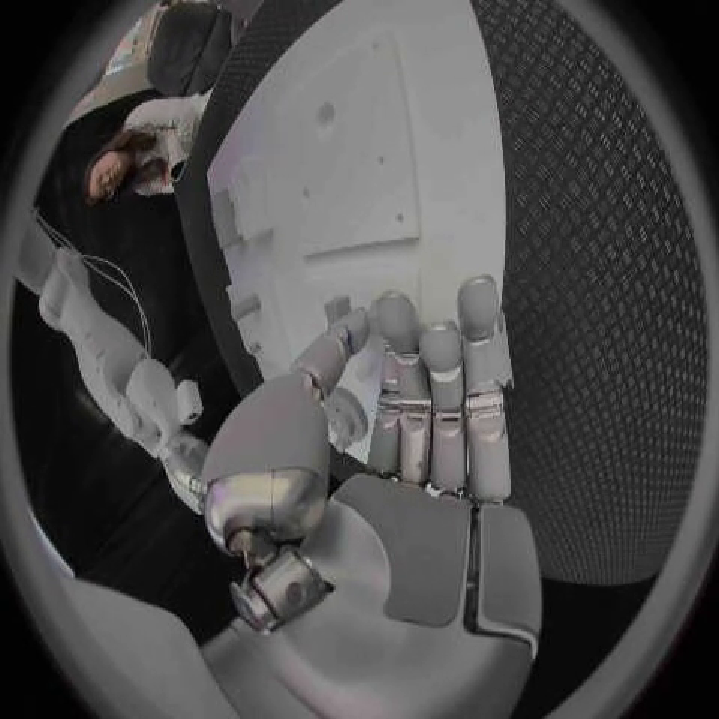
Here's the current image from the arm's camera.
Input: Check whether the distance from the camera to pixel x=463, y=250 exceeds 71 millimeters.
Output: yes
Input: Depth estimate for pixel x=511, y=324, please.
Output: approx. 102 millimeters
Input: What's farther from the viewpoint: pixel x=454, y=249 or pixel x=424, y=310?
Output: pixel x=424, y=310
Input: Quick one: depth of pixel x=421, y=235?
Output: approx. 111 millimeters
Input: Which is nearer in depth, pixel x=288, y=313 or pixel x=436, y=288?
Output: pixel x=436, y=288
Input: How far does pixel x=424, y=310 sit from pixel x=463, y=250?
Output: approx. 42 millimeters
Input: How far does pixel x=454, y=249 sit from pixel x=421, y=235?
Output: approx. 21 millimeters
